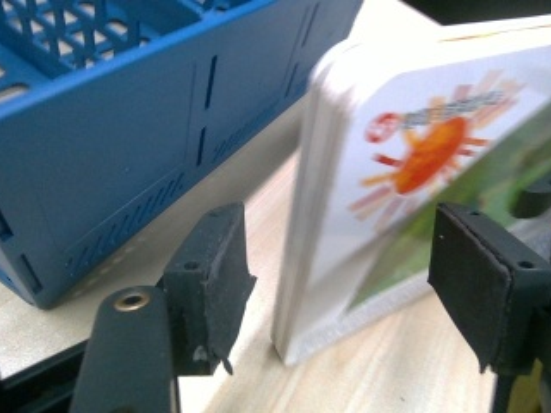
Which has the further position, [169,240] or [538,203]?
[169,240]

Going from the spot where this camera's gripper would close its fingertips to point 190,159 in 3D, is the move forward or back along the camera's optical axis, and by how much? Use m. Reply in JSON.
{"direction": "forward", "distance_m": 0.060}

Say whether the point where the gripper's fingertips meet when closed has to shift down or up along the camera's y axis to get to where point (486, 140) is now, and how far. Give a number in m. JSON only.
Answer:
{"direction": "up", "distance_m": 0.029}

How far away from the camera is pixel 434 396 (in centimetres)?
16.0

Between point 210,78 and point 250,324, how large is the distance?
0.101m

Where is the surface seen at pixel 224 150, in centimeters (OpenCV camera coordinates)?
(-2.7, -3.0, 20.3)

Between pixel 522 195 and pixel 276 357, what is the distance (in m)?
0.119

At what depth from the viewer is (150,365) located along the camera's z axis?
54 mm

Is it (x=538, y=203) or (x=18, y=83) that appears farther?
(x=18, y=83)

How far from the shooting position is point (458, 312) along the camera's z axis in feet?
0.280

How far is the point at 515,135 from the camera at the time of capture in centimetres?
12.3

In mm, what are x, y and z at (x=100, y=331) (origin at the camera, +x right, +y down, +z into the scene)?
(-28, 20, 62)

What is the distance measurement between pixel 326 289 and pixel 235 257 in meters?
0.051

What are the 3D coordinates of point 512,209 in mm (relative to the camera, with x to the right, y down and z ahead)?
(102, 1, 153)

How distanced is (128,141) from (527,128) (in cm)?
13.6

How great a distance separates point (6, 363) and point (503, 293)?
0.155m

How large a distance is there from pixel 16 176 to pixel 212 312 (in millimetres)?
61

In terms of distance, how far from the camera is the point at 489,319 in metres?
0.072

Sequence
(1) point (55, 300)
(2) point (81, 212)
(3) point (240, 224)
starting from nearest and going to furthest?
(3) point (240, 224), (2) point (81, 212), (1) point (55, 300)

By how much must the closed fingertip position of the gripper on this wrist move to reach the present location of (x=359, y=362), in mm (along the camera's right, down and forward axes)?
(19, 61, 49)

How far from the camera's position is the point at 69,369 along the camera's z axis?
0.067m

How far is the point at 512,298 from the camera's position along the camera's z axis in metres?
0.066

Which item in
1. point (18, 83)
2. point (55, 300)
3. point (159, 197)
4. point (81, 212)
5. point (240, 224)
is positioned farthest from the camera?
point (18, 83)

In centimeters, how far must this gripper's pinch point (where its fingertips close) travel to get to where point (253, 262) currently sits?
7.5

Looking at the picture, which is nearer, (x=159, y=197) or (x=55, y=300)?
(x=55, y=300)

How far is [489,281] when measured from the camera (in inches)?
2.82

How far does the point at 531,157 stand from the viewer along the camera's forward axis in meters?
0.141
